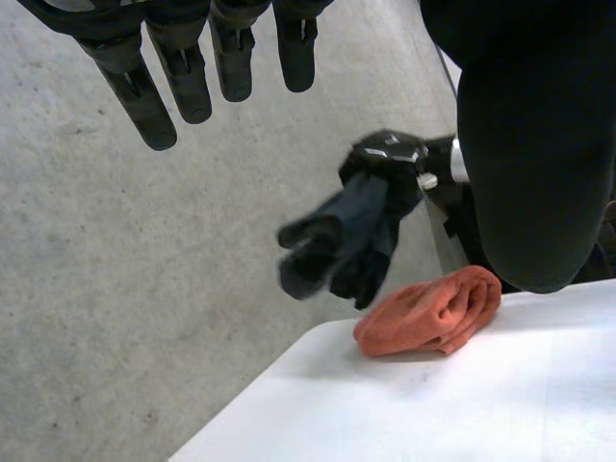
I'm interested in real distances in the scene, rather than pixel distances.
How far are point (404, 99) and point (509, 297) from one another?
1.395 m

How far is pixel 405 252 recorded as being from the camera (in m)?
1.429

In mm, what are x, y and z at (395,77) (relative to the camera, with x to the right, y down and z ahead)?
(408, -744, 1783)

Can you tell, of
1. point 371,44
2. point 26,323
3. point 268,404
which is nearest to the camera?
point 26,323

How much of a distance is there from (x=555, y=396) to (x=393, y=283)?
91.1 cm

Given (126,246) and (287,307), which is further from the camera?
(287,307)

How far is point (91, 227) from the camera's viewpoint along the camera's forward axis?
62.3 cm

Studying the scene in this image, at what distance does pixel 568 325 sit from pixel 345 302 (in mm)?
628

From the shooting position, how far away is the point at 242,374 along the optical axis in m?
0.764

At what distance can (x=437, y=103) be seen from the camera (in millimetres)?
2173

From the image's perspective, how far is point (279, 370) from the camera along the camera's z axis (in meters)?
0.772

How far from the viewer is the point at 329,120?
4.129ft

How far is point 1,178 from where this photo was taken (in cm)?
54.8

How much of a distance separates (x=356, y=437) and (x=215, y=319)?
1.268 ft

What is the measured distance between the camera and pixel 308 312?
3.127ft

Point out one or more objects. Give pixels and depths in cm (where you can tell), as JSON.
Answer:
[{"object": "orange cloth", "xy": [428, 312], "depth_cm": 53.3}, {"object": "dark blue-grey ribbed cloth", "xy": [361, 210]}]

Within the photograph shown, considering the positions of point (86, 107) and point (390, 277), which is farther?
point (390, 277)

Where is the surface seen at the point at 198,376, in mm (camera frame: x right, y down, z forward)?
(-203, 263, 695)
